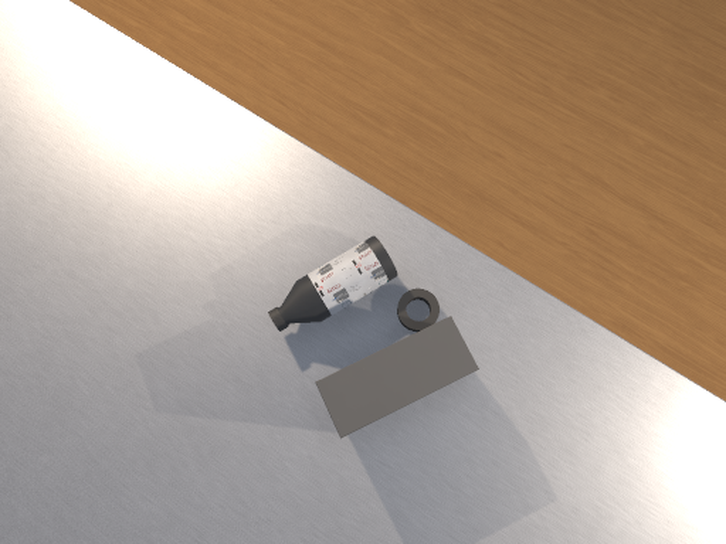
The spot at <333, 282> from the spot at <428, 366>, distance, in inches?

6.3

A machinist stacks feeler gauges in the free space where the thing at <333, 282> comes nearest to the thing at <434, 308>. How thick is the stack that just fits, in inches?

0.9

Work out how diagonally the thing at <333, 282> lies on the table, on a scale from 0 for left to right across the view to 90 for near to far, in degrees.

31

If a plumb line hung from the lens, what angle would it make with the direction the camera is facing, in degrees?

14

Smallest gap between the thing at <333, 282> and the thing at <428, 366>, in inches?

2.9

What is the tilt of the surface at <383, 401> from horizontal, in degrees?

0

